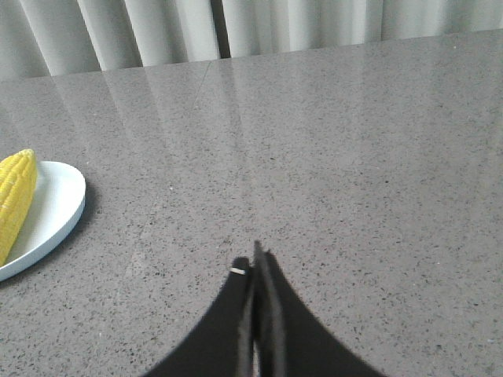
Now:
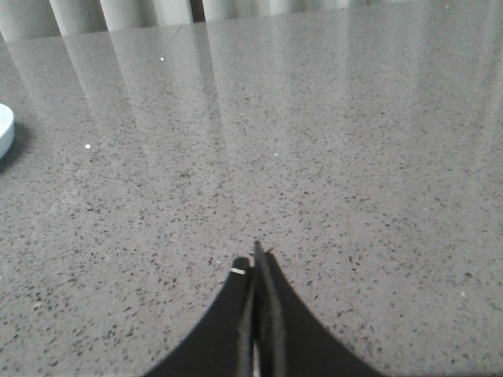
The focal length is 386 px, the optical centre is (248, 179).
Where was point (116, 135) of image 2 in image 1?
[167, 196]
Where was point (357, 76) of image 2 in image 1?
[368, 136]
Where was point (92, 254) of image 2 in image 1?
[164, 315]
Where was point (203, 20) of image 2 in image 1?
[228, 57]
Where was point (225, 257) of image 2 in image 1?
hidden
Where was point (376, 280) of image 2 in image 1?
[373, 348]
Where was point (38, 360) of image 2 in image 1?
out of view
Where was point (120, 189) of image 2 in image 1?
[177, 254]
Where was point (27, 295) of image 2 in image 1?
[123, 350]
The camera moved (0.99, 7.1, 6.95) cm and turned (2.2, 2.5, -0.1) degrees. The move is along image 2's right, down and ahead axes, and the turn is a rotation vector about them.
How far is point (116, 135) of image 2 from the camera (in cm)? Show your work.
Same point in image 1: (167, 196)
Lens distortion: small
With the camera's turn undone = (167, 196) rotated by (-2.2, -2.5, 0.1) degrees = (149, 211)
Disparity in y = 211 - 135 = 76 px
Pixels from centre = 211 - 179 = 32 px
Depth = (focal length * move down - pixels from centre * move ahead) / disparity = (386 * 7.1 - 32 * 6.95) / 76 = (2740.6 - 222.4) / 76 = 2518.2 / 76 = 33.1 cm
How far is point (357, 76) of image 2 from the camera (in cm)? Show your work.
Same point in image 1: (368, 136)
Lens distortion: small
With the camera's turn undone = (368, 136) rotated by (-2.2, -2.5, 0.1) degrees = (349, 152)
Disparity in y = 152 - 76 = 76 px
Pixels from centre = 152 - 179 = -27 px
Depth = (focal length * move down - pixels from centre * move ahead) / disparity = (386 * 7.1 - (-27) * 6.95) / 76 = (2740.6 - (-187.65)) / 76 = 2928.25 / 76 = 38.5 cm
